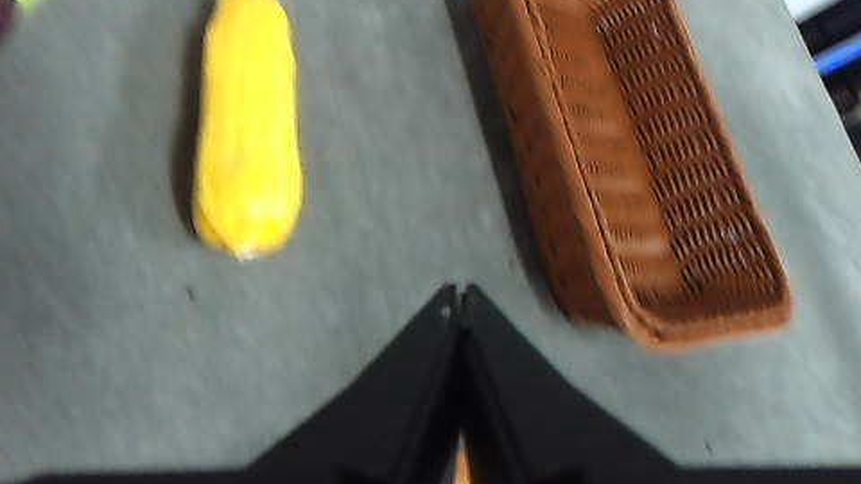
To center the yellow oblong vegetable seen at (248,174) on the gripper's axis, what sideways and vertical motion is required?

Move 82mm to the left and 49mm down.

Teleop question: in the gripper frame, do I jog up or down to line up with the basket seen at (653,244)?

Move the gripper down.

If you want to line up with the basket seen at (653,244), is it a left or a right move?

Right!

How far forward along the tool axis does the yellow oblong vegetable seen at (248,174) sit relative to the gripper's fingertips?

Still 178mm.

